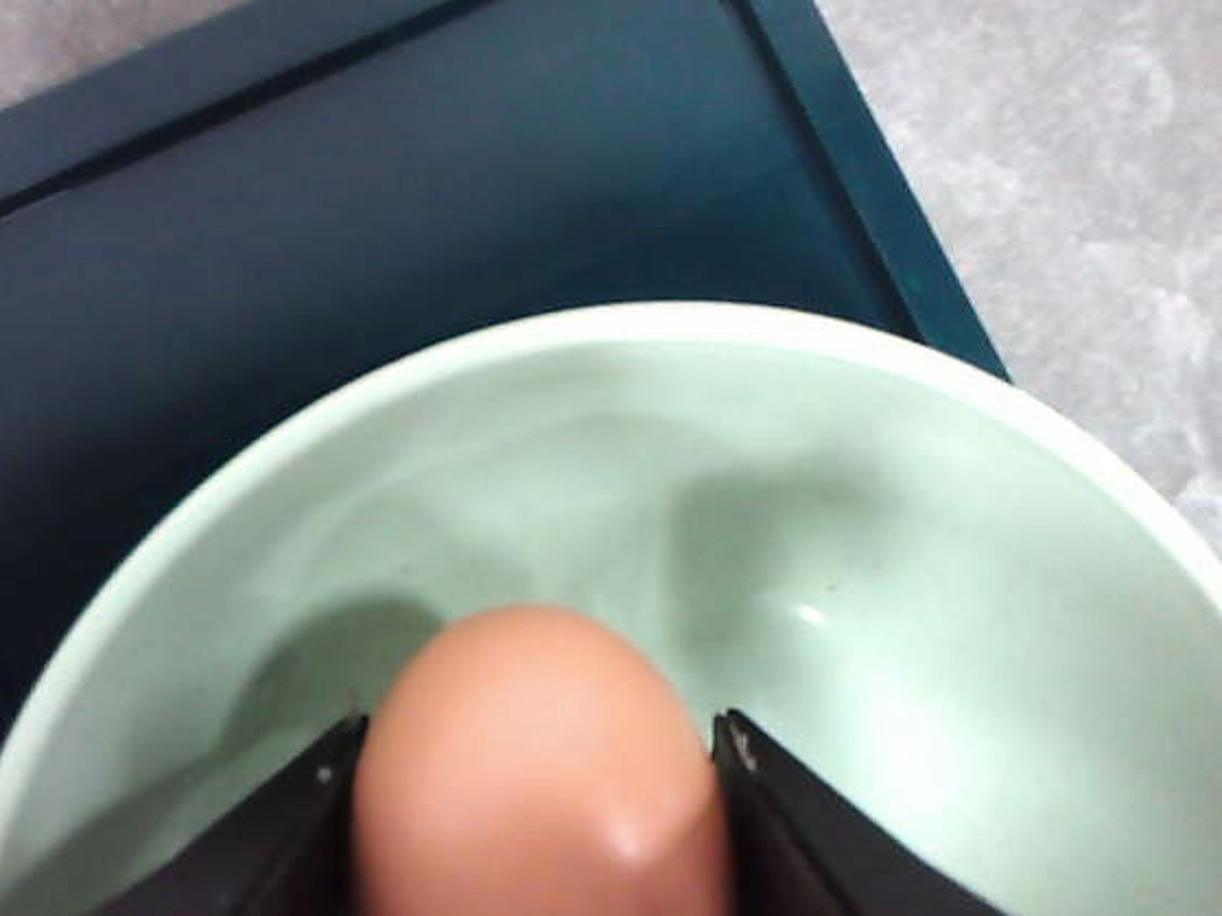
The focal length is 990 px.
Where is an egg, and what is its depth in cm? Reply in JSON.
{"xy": [545, 847], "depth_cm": 9.6}
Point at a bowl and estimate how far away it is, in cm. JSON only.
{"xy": [864, 549], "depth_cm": 13.1}
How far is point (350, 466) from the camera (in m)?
0.100
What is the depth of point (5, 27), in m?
0.149
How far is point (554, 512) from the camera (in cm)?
13.4
